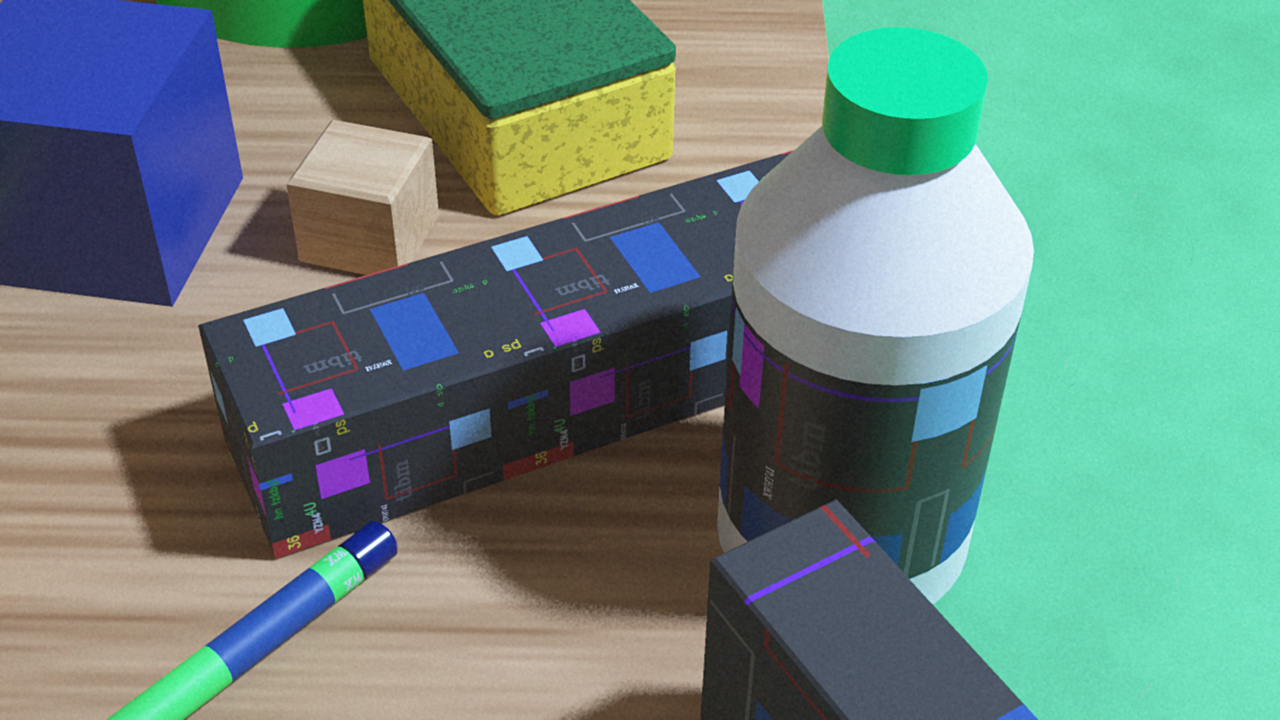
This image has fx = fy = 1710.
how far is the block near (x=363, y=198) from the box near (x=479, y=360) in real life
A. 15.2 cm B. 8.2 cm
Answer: B
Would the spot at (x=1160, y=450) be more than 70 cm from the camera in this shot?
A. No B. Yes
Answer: A
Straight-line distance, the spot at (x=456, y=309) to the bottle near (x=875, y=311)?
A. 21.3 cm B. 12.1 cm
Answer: B
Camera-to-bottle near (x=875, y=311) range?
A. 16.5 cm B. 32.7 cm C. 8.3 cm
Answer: B
